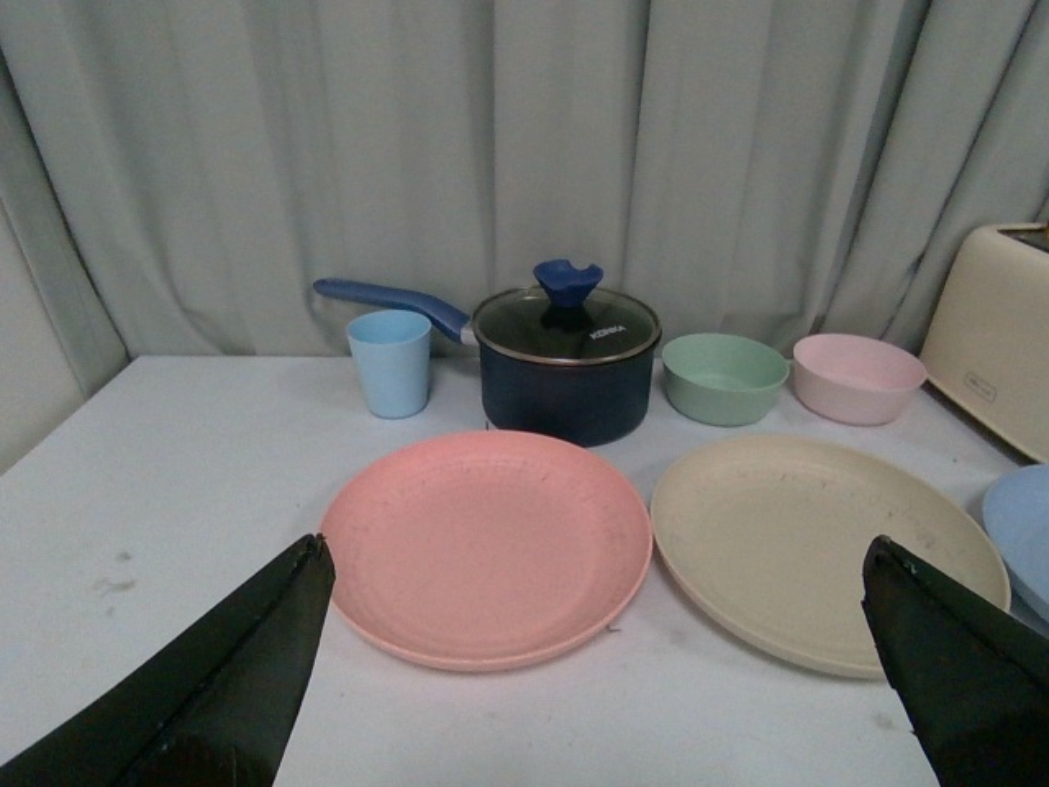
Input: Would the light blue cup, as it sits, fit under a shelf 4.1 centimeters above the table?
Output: no
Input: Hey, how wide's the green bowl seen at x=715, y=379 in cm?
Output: about 11 centimeters
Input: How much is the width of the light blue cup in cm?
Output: about 6 centimeters
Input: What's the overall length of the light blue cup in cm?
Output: about 10 centimeters
